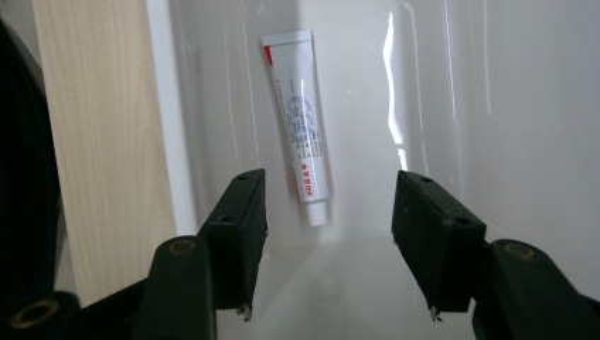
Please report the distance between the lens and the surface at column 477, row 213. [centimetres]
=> 24 cm
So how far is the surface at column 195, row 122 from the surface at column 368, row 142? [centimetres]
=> 13 cm
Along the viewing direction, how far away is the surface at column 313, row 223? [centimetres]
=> 21 cm
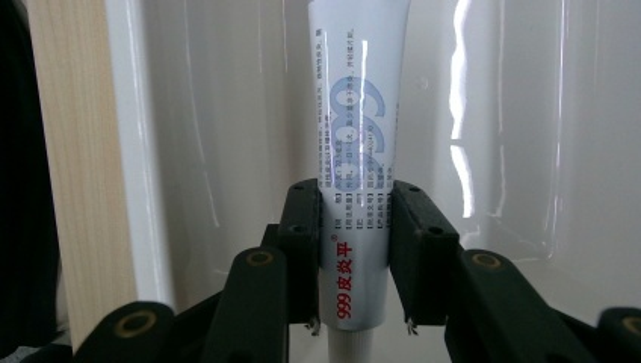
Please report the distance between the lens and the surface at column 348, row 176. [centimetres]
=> 9 cm
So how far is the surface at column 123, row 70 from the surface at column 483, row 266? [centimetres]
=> 21 cm
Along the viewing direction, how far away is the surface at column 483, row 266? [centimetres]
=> 7 cm
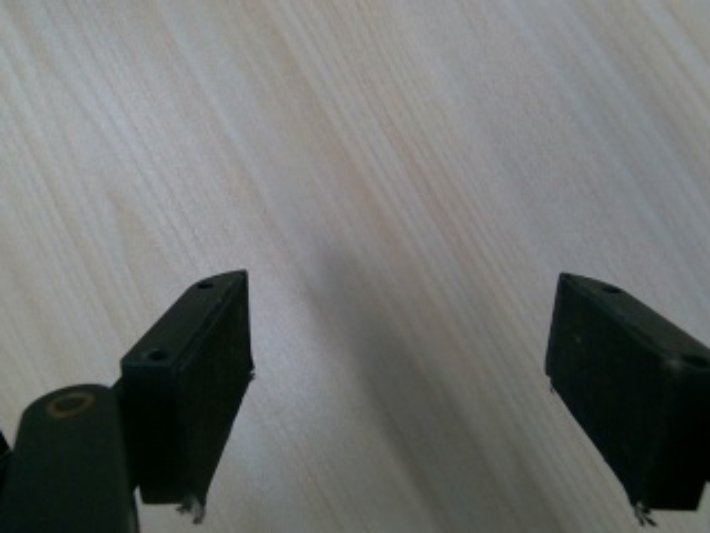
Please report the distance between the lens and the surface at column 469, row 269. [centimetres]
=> 13 cm
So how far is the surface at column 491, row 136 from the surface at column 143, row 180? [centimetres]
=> 10 cm
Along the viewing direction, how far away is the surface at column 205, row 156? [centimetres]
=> 14 cm
